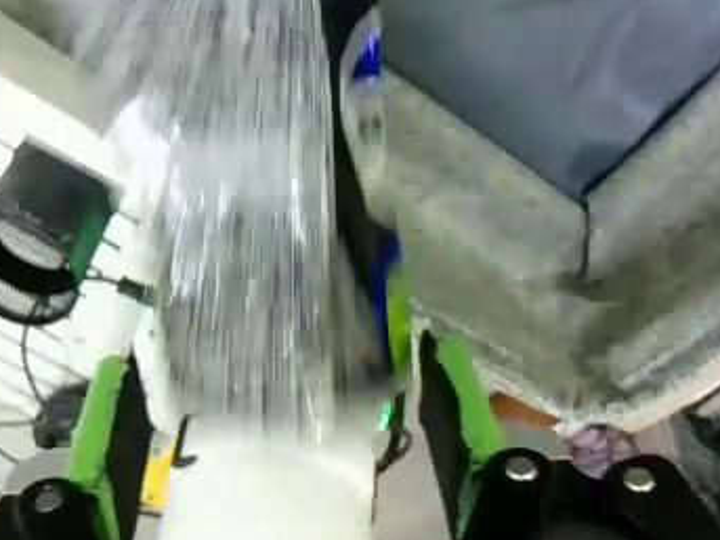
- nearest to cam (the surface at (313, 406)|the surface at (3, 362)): surface at (313, 406)
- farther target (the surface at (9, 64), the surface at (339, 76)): surface at (9, 64)
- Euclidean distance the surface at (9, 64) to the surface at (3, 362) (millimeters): 485
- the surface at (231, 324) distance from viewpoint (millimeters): 147
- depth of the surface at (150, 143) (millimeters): 137
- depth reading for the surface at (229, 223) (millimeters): 142
